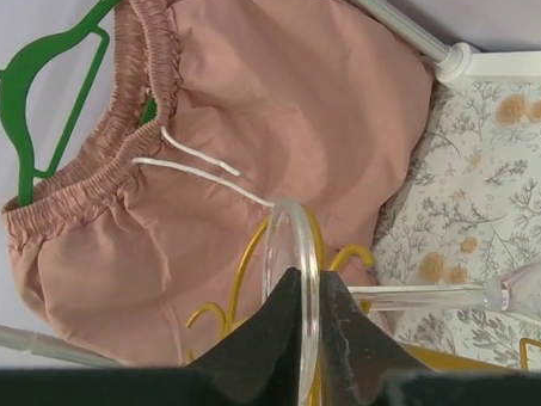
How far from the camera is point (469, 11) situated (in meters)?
0.541

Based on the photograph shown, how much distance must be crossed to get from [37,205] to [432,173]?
0.446m

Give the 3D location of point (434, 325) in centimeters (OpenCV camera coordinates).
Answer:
(18.2, 13.6, 55.7)

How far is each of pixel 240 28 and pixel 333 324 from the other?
18.39 inches

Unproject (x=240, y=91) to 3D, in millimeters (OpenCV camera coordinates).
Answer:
(-29, -113, 530)

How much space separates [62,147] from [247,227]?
0.682 ft

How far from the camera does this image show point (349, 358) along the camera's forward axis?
79 millimetres

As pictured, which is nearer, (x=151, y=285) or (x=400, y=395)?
(x=400, y=395)

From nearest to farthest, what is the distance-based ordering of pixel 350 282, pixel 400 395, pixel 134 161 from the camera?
pixel 400 395 → pixel 134 161 → pixel 350 282

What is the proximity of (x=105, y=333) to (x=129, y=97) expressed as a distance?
0.771 feet

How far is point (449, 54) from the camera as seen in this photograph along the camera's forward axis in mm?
630

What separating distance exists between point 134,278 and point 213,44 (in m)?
0.245

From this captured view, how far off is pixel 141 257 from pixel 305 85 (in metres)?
0.249

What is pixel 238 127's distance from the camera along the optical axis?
55.3 cm

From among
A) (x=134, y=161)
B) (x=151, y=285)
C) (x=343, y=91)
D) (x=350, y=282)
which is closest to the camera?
(x=134, y=161)

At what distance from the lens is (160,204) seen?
0.539 m

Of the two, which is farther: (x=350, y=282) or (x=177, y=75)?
(x=350, y=282)

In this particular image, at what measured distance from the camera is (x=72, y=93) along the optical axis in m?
0.516

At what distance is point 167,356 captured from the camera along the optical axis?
562mm

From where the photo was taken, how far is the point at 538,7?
0.455 meters

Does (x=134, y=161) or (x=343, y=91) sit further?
(x=343, y=91)

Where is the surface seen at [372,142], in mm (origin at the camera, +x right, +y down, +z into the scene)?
(125, -74, 626)

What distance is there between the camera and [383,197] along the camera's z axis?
0.654 meters
